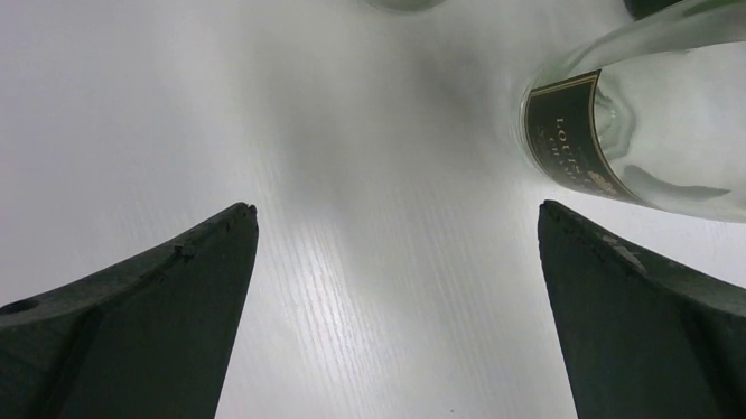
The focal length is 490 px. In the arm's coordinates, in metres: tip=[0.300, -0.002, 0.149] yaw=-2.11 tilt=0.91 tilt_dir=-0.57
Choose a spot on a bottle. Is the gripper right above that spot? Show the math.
Bottle: at (699, 117)
Where the gripper would land: (387, 188)
Gap right in the picture: about 0.094 m
Gap up in the picture: about 0.028 m
Picture right, in the arm's axes = (cos(yaw), sin(yaw)) = (cos(-2.11), sin(-2.11)) = (-0.513, -0.858)
Picture up, in the arm's axes = (-sin(yaw), cos(yaw)) = (0.858, -0.513)
Move = gap right * picture right + gap up * picture up = 0.094 * (-0.513, -0.858) + 0.028 * (0.858, -0.513) = (-0.024, -0.095) m
Target = tip + move = (0.300, -0.002) + (-0.024, -0.095) = (0.276, -0.097) m
Distance to move = sqrt((-0.024)^2 + (-0.095)^2) = 0.098 m
Lined up (within 0.02 m)? 0.098 >= 0.02, so no
